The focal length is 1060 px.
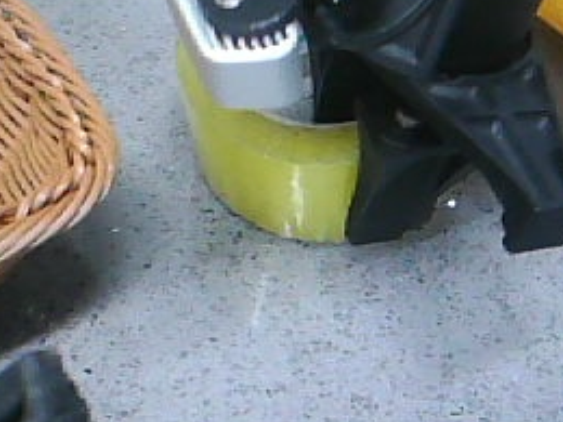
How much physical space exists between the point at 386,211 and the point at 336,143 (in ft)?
0.090

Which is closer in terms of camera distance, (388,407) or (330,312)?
(388,407)

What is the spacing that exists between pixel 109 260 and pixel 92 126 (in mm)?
66

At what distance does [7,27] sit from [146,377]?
0.411 feet

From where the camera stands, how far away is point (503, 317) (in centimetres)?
36.8

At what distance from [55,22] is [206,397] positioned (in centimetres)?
20.4

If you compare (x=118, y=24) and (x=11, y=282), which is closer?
(x=11, y=282)

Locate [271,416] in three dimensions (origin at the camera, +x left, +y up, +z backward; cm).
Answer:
(0.3, -6.6, -34.1)

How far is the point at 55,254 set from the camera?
383mm

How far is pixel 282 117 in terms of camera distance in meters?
0.351

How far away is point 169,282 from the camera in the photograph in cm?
37.6

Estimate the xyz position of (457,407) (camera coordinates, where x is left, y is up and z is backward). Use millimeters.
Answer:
(-57, -64, -343)

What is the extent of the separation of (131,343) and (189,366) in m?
0.022

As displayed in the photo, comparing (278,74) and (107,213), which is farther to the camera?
(107,213)

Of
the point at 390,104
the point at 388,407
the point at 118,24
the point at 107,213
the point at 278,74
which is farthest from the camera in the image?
the point at 118,24

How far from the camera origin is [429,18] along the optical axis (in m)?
0.274

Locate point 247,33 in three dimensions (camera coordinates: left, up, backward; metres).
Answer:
(0.008, 0.041, -0.248)

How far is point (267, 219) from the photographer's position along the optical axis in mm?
382

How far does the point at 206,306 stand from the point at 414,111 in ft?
0.374

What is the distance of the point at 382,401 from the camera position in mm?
344

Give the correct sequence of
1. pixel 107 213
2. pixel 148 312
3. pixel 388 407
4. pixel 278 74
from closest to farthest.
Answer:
1. pixel 278 74
2. pixel 388 407
3. pixel 148 312
4. pixel 107 213

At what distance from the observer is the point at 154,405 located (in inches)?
13.51

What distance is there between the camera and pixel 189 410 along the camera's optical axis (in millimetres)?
342
